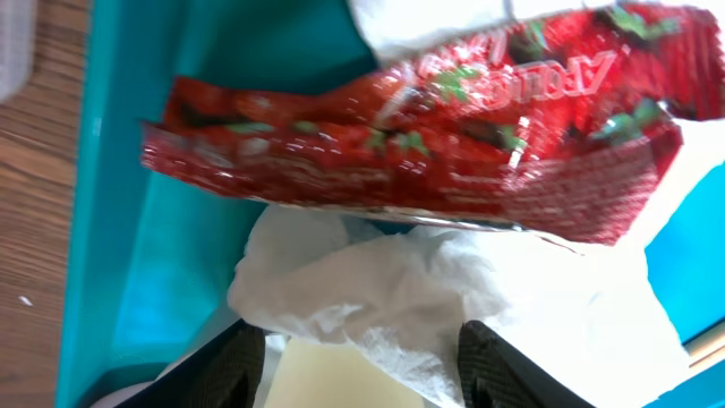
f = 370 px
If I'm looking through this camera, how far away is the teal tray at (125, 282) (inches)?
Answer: about 6.0 inches
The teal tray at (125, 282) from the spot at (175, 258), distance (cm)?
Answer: about 2.8 centimetres
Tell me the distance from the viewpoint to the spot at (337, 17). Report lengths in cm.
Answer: about 9.6 centimetres
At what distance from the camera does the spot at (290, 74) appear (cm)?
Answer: about 10.4 centimetres
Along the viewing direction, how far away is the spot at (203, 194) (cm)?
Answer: about 12.8 centimetres
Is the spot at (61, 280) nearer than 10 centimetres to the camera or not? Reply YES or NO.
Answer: NO
